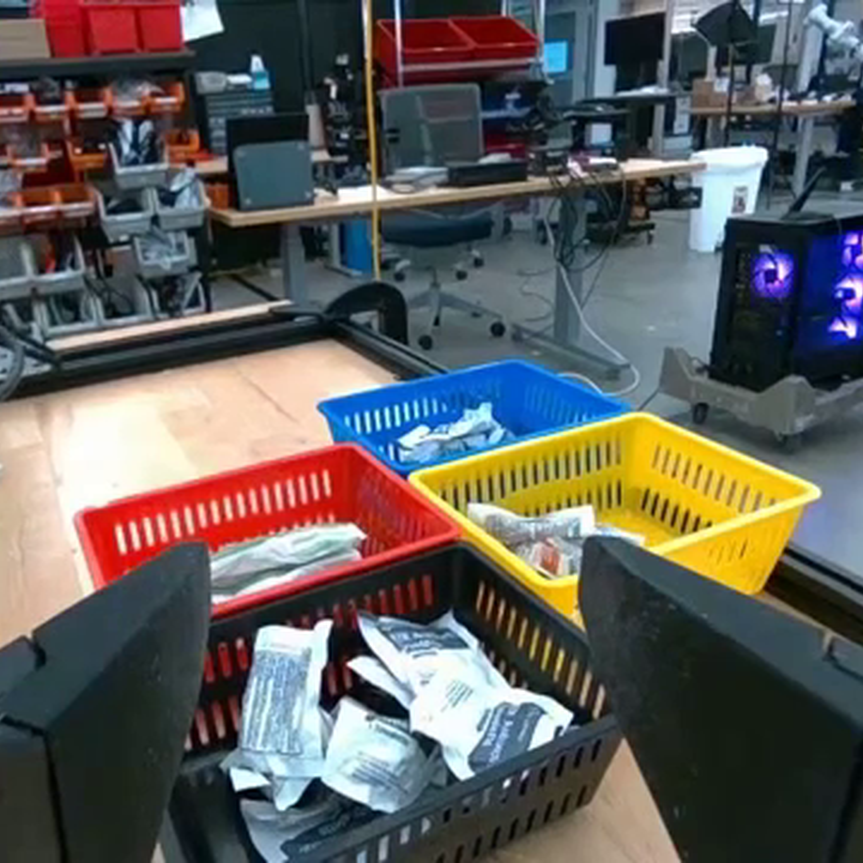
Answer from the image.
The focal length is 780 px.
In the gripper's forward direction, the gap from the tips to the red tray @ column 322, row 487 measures 29.0 cm.
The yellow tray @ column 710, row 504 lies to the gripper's right.
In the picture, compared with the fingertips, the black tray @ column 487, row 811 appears lower.
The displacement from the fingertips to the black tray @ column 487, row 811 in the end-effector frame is 4.2 cm right, 13.7 cm down and 8.9 cm forward.
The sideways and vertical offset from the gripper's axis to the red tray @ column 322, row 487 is 0.8 cm left and 11.7 cm down.
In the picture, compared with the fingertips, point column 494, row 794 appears lower.
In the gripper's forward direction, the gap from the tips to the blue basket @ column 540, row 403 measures 38.3 cm.
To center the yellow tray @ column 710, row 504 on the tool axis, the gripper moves 18.6 cm right and 11.2 cm down.
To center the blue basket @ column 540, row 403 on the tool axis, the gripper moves 13.3 cm right and 10.0 cm down.
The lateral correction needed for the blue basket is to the right.
